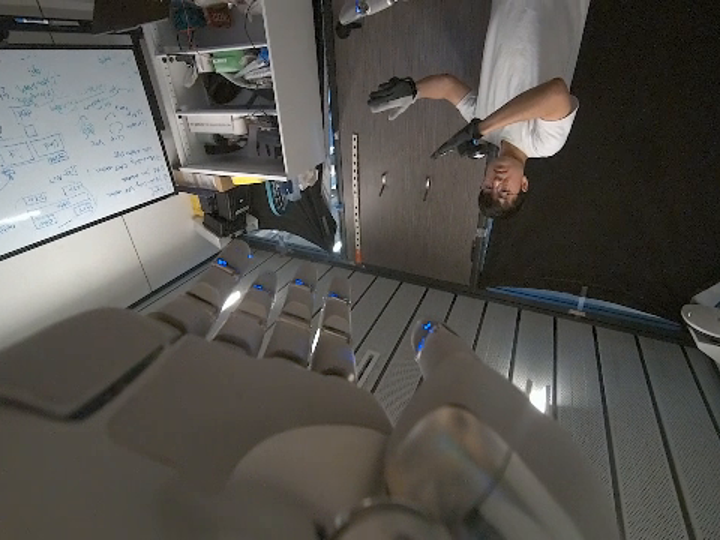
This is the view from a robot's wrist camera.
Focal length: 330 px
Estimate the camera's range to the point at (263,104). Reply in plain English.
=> Estimated at 1.94 metres.
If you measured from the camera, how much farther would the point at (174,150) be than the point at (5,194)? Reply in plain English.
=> Roughly 0.63 metres.
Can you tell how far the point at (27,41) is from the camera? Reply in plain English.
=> Estimated at 1.41 metres.
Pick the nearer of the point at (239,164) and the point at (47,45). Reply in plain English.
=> It's the point at (47,45).
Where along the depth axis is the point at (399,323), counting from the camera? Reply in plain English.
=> The point at (399,323) sits about 2.02 metres away.
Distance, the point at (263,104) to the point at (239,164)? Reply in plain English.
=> approx 0.37 metres
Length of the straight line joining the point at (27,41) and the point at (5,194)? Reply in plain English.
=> Somewhere around 0.62 metres.
